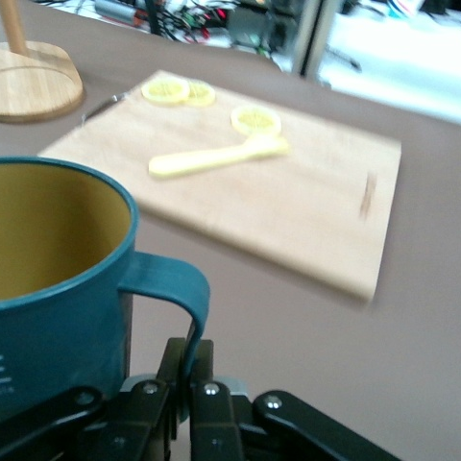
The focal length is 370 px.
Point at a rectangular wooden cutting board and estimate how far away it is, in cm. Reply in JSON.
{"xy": [309, 208], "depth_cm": 34.4}
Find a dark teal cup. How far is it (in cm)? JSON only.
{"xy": [23, 268], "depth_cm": 15.0}
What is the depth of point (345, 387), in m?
0.247
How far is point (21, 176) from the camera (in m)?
0.135
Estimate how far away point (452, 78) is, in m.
0.662
